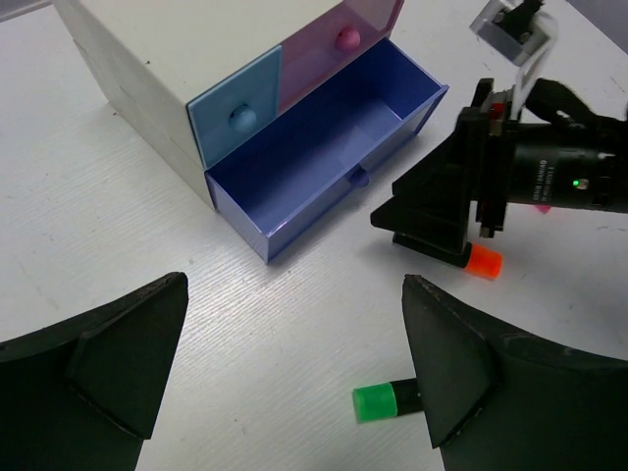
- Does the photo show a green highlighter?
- Yes
